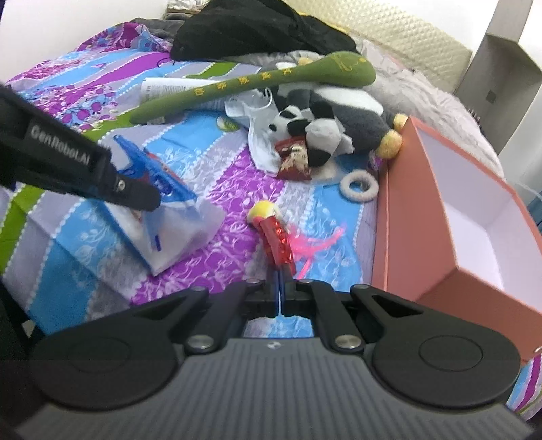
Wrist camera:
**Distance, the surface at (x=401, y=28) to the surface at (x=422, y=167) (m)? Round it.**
1.84m.

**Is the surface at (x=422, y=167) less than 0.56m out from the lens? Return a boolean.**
True

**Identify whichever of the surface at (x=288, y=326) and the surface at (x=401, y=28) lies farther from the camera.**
The surface at (x=401, y=28).

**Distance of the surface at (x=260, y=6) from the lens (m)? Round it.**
0.55m.

